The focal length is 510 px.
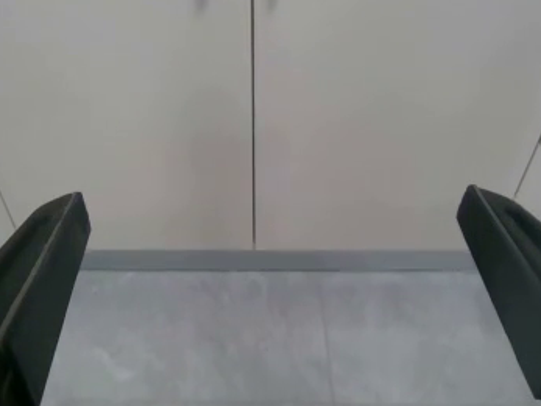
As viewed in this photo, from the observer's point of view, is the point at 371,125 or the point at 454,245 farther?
the point at 454,245

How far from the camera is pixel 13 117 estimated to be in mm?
703

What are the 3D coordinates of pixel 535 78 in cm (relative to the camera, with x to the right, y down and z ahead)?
(34.2, -16.0, 69.1)

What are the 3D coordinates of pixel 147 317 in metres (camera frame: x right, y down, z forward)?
(-0.229, 0.212, 0.921)

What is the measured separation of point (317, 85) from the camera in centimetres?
68.7

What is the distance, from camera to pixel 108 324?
2.984 ft

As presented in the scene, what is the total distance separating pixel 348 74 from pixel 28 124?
1.467 feet

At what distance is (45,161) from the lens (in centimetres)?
75.2

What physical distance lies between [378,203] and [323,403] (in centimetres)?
33.2

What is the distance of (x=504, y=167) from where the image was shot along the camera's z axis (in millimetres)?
784

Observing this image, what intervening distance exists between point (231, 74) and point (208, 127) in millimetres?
88

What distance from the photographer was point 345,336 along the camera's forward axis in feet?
2.966

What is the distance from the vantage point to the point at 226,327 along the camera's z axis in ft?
2.993

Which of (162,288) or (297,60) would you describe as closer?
(297,60)

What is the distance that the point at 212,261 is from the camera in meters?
0.983

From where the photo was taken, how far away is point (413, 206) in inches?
32.82

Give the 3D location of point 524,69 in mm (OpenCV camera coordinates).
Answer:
(323, -169, 680)

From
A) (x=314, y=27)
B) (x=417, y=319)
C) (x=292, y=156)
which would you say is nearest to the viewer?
(x=314, y=27)

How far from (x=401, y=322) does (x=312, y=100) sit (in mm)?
456

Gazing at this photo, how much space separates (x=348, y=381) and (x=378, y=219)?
10.71 inches

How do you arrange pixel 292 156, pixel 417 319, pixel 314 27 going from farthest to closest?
pixel 417 319 > pixel 292 156 > pixel 314 27

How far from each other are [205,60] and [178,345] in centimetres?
49.4

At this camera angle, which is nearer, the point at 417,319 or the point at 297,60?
the point at 297,60
